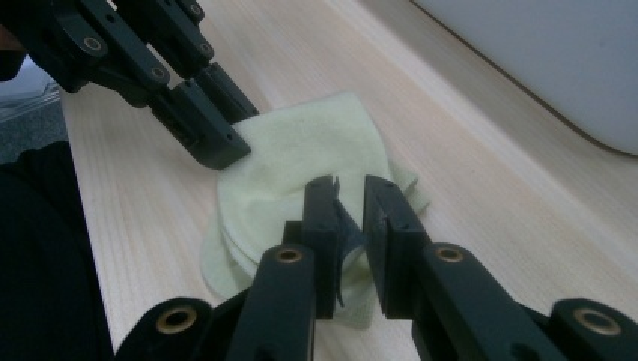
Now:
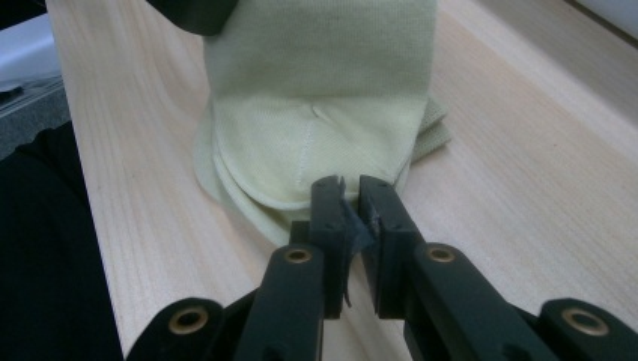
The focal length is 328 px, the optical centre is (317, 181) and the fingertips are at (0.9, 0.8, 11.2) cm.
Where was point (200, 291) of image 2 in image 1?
[186, 295]
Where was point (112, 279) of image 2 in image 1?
[105, 284]
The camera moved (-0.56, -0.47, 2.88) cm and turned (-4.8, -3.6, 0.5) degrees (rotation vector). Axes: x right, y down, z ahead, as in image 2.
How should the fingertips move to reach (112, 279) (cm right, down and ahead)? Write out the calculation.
Match in image 1: (105, 284)
Lens distortion: small
With the camera's turn undone = (105, 284) rotated by (4.8, 3.6, -0.5) degrees = (138, 253)
Disparity in x = 138 - 112 = 26 px
Pixels from centre = 138 - 317 = -179 px
Depth = (focal length * move right - pixels from centre * move ahead) / disparity = (328 * (-0.56) - (-179) * 2.88) / 26 = (-183.68 - (-515.52)) / 26 = 331.84 / 26 = 12.8 cm
Right of the camera = (x - centre x) * depth / focal length = (112 - 317) * 12.8 / 328 = -8.0 cm
Down from the camera = (y - centre y) * depth / focal length = (279 - 181) * 12.8 / 328 = 3.8 cm
Offset = (right, down, depth) - fingertips = (-8.0, 3.8, 12.8) - (0.9, 0.8, 11.2) = (-8.9, 3.0, 1.6) cm
If I closed now, would that point be between the fingertips? no
